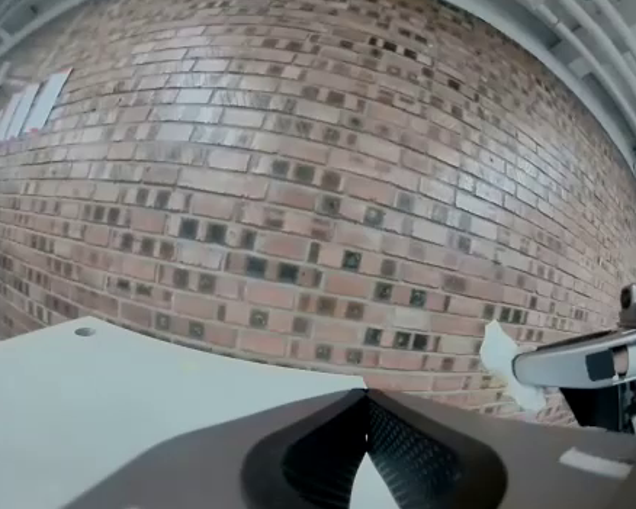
Find the distance between the red brick wall located at (305, 173) and the camera.
52.8 cm
Find the distance between the spot at pixel (440, 361) and the camera.
50.6 cm
Find the distance between the tissue located at (501, 351) and the camera.
13.0 cm
Find the distance between the spot at pixel (292, 321) and the camera.
51.0 cm
Find the distance between the spot at pixel (292, 202) and the camera.
52.4 cm
Find the distance between the spot at pixel (244, 313) and the camera.
50.9 cm
how far between the red brick wall located at (305, 173) and the tissue located at (501, 351)
51.8 cm
Give me the direct distance from the spot at pixel (292, 321) to the spot at pixel (244, 313).
11.6 cm
